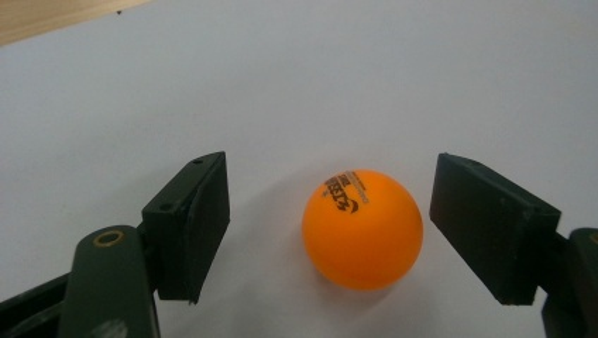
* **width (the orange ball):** 38 mm
